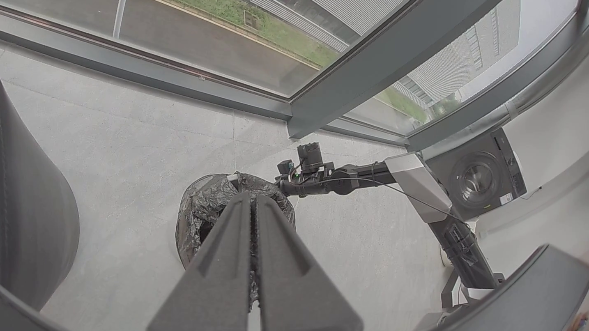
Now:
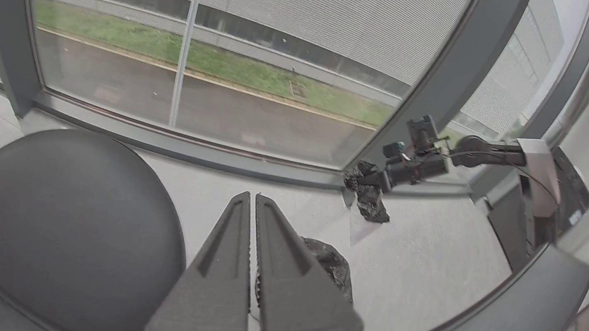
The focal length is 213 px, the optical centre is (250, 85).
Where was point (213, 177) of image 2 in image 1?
[138, 92]
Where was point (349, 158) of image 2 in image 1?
[295, 90]
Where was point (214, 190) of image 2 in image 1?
[138, 107]
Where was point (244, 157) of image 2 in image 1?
[179, 71]
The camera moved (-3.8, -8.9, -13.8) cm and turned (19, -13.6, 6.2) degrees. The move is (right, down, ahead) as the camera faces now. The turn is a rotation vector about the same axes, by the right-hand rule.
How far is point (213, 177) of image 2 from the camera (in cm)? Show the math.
In image 1: (138, 92)
Lens distortion: too large to triangulate
Depth ≈ 75.2 cm
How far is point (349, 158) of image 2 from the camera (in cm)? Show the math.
In image 1: (295, 90)
Lens distortion: too large to triangulate
Depth ≈ 88.6 cm
